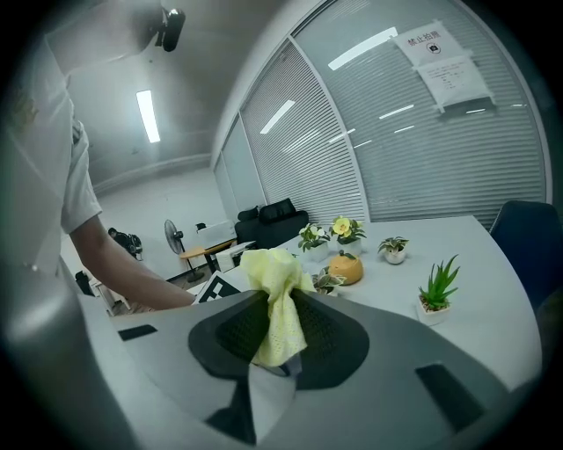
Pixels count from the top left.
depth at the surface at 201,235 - 1.5 meters
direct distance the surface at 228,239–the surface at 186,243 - 2.1 meters
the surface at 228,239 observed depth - 1.7 meters
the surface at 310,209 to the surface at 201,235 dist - 1.3 meters
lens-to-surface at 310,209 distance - 1.1 meters
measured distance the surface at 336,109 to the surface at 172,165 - 3.8 meters
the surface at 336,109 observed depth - 0.6 meters
